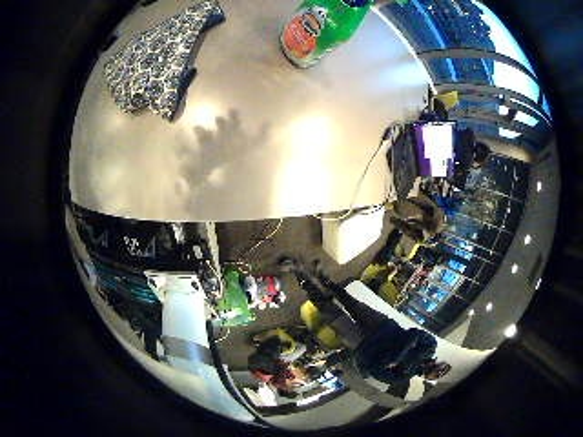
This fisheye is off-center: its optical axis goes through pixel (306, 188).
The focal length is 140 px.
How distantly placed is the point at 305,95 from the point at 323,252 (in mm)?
1459

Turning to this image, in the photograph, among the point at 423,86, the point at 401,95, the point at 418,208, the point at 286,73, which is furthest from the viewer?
the point at 418,208

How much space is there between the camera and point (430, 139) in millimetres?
506

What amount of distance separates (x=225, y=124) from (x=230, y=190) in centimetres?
12.4

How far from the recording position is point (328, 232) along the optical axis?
1138 mm

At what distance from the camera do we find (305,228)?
1205 mm

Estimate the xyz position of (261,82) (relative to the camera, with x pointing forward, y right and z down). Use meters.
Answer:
(0.224, -0.102, -0.195)

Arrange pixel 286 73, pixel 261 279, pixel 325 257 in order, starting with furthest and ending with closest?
1. pixel 325 257
2. pixel 261 279
3. pixel 286 73

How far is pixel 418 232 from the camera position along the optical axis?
1.289m

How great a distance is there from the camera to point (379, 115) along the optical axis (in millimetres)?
425

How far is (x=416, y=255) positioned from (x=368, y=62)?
3378 millimetres

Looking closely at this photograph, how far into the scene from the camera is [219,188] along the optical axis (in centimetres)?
23.0

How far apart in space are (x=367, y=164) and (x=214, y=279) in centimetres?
92.1

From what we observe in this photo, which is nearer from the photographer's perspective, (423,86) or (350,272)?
(423,86)

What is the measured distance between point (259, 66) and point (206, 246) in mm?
717

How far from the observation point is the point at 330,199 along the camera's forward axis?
381mm

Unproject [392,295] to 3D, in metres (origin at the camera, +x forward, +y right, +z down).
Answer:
(1.393, 1.122, 1.614)

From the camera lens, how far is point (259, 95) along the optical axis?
0.229 meters

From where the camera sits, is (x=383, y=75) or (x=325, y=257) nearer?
(x=383, y=75)

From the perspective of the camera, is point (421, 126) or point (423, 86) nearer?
point (421, 126)

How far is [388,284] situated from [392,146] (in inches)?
84.50

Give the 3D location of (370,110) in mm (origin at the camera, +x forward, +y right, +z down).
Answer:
(396, 186, -232)

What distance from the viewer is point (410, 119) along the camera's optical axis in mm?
567
